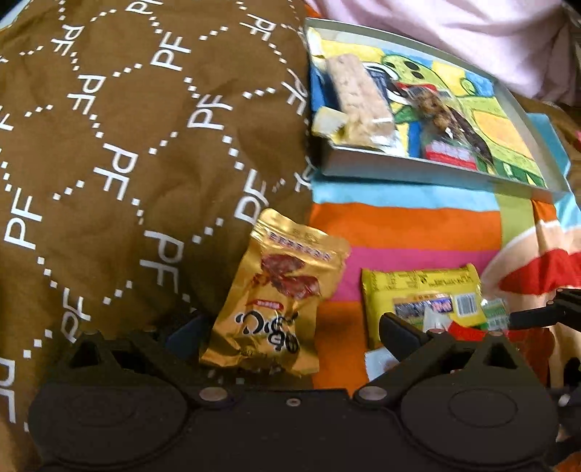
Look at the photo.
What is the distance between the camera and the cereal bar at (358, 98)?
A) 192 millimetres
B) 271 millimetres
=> A)
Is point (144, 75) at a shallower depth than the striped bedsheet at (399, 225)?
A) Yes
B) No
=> A)
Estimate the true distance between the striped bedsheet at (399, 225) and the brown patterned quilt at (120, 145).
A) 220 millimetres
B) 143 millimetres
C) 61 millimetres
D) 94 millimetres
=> A)
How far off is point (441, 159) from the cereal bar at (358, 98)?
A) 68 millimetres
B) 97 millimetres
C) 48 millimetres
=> B)
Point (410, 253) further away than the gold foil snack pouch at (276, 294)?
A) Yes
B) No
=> A)
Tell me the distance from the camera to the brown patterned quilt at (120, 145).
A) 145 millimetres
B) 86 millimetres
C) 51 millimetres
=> A)
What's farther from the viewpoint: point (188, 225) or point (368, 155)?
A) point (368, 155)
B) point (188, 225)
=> A)
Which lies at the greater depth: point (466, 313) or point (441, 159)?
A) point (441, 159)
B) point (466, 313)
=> A)
